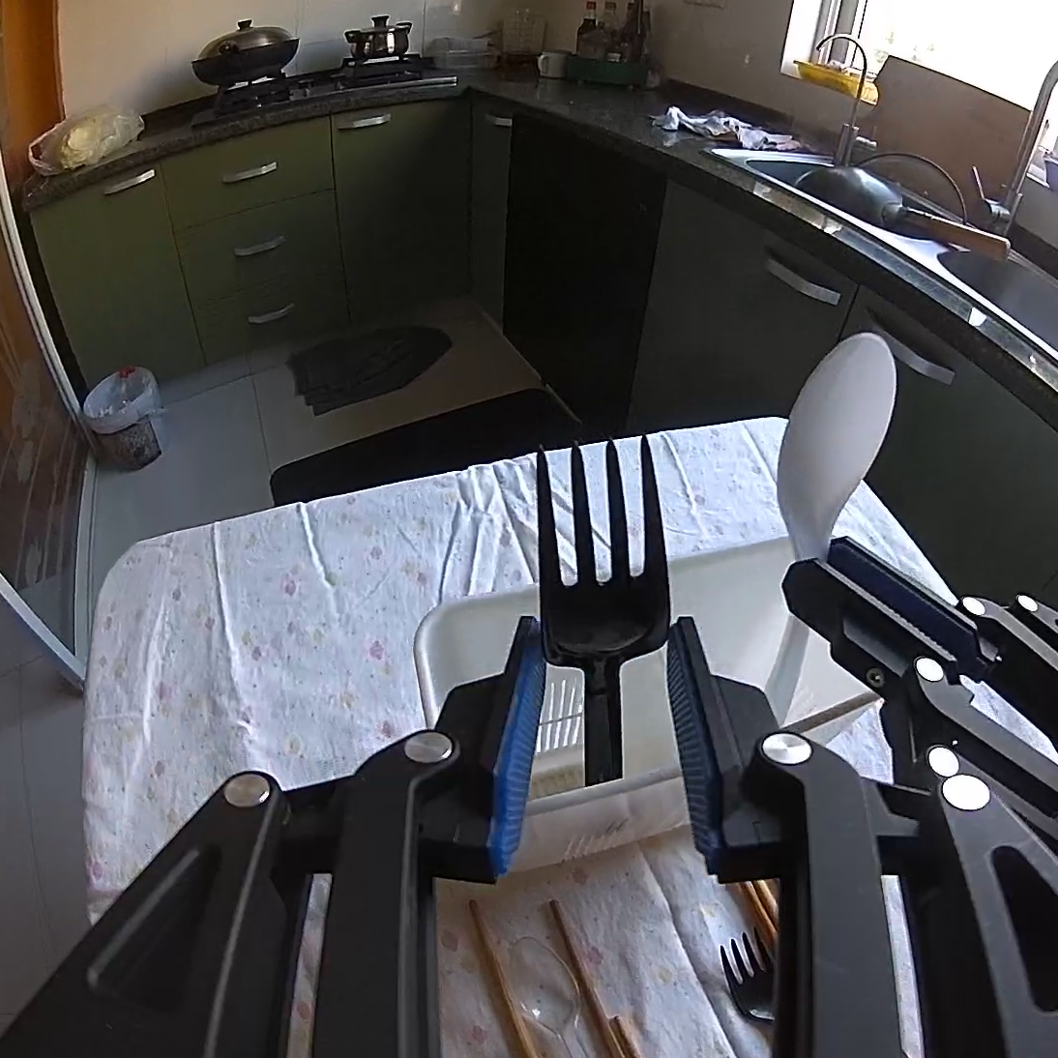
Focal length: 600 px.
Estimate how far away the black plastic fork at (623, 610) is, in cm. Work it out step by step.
Physical span: about 2.7 cm
Opposite edges: (540, 616), (669, 608)
Span in the image = sqrt((669 - 540)^2 + (616 - 608)^2) = 129 px
Distance from the camera = focal length * physical span / span in the image = 600 * 2.7 / 129 = 12.6 cm
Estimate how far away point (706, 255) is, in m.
0.874
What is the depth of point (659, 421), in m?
1.163
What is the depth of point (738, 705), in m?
0.091
